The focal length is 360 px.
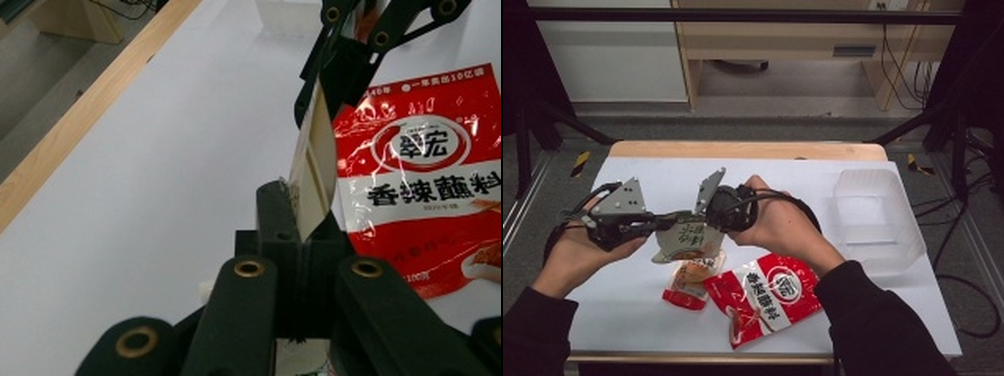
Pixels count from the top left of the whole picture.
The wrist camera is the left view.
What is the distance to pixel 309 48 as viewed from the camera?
1.452 ft

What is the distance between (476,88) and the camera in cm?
34.1

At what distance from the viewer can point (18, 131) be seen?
1466mm

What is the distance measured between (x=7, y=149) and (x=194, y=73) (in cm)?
130.9

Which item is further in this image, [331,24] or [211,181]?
[211,181]

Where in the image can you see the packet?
(309,169)

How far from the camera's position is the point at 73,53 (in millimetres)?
1697

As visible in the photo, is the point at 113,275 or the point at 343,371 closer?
the point at 343,371

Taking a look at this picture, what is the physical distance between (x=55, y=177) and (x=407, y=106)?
39.2 cm

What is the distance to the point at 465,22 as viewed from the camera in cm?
40.9

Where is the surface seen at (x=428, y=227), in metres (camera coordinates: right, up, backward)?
(0.136, -0.030, -0.273)

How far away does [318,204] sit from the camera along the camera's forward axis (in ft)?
0.313

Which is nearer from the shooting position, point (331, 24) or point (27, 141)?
point (331, 24)

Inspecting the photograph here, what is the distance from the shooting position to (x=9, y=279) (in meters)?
0.353

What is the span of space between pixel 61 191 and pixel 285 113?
0.865 feet

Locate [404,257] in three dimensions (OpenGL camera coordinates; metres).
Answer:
(0.114, -0.052, -0.265)

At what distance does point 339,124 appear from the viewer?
1.197 feet

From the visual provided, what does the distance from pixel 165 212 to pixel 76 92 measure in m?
1.413
